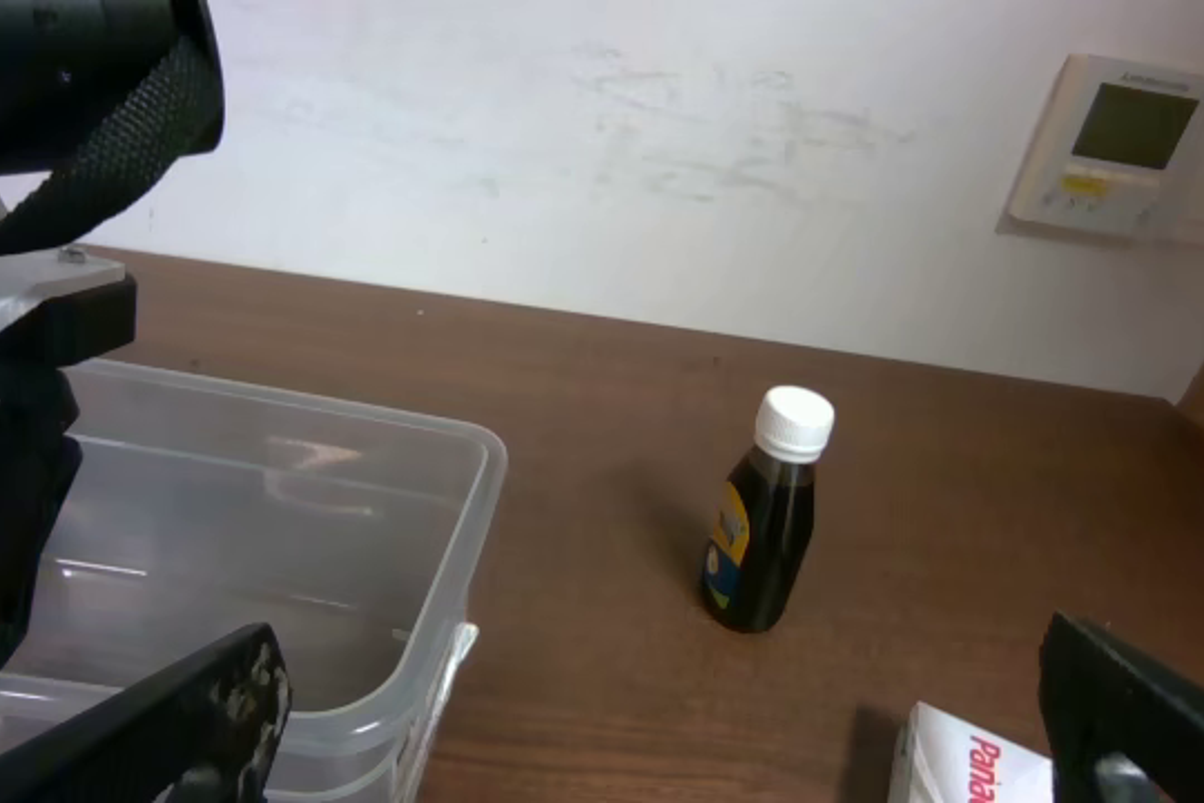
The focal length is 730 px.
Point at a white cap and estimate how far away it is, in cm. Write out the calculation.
Position in the image: (799, 413)
Endpoints: (782, 460), (806, 388)
Size in the image = √((806 - 782)² + (460 - 388)²) = 76 px
Actual size ≈ 3.2 cm
Distance = focal length · actual size / size in the image = 730 · 3.2 / 76 = 30.7 cm
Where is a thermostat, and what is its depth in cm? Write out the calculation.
Position in the image: (1120, 148)
Endpoints: (1102, 232), (1134, 64)
Size in the image = √((1134 - 1102)² + (232 - 64)²) = 171 px
Actual size ≈ 13.3 cm
Distance = focal length · actual size / size in the image = 730 · 13.3 / 171 = 56.8 cm
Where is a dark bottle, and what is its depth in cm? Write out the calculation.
Position in the image: (768, 502)
Endpoints: (724, 496), (812, 522)
Size in the image = √((812 - 724)² + (522 - 496)²) = 92 px
Actual size ≈ 3.9 cm
Distance = focal length · actual size / size in the image = 730 · 3.9 / 92 = 30.9 cm
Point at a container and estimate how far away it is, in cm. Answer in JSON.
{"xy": [282, 509], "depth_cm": 30.0}
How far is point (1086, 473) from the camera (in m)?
0.544
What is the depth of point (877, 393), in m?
0.603
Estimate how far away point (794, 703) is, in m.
0.306
